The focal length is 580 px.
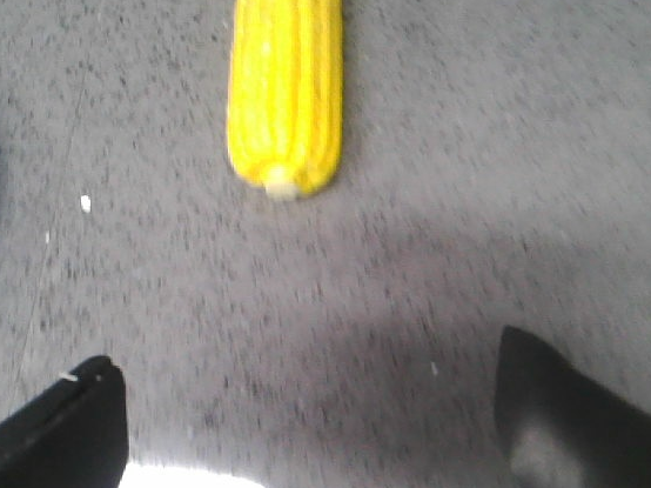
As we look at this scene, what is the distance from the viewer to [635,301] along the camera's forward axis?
0.269m

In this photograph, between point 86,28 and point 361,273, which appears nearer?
point 361,273

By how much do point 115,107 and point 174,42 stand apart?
4.5 cm

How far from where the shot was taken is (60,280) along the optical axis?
0.255m

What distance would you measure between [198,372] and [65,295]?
0.225 feet

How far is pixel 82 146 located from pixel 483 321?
203mm

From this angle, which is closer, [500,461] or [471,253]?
[500,461]

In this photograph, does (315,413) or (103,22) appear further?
(103,22)

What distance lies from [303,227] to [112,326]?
0.096 meters

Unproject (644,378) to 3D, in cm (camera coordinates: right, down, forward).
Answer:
(13.9, 5.8, 26.1)

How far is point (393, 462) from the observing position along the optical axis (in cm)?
24.6

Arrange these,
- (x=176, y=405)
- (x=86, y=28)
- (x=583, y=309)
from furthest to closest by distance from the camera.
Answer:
(x=86, y=28), (x=583, y=309), (x=176, y=405)

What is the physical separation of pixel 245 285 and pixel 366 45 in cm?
13.7

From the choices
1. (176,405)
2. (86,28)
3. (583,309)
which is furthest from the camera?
(86,28)

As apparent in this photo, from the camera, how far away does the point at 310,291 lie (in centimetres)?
26.1

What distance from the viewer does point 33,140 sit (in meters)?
0.271

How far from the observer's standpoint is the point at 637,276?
0.272 metres

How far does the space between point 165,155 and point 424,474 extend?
0.601 feet

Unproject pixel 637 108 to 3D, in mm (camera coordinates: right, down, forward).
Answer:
(154, -67, 294)

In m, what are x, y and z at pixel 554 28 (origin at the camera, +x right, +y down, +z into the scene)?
(0.117, -0.110, 0.302)

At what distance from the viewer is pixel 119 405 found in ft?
0.368

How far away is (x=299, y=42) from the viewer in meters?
0.243

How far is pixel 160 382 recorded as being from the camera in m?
0.247
